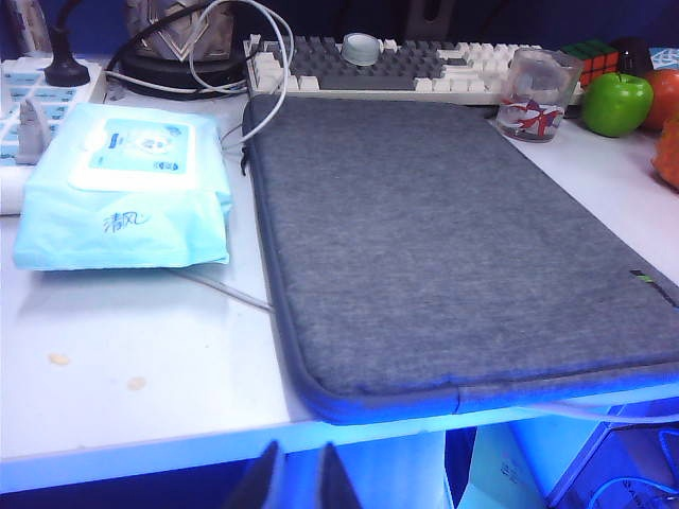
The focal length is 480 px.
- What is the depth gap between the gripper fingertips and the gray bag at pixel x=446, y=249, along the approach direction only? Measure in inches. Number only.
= 9.0
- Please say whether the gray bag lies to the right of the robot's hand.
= Yes.
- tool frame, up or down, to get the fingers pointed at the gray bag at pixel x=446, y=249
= down
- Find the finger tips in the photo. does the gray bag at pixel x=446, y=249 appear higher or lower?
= Higher.
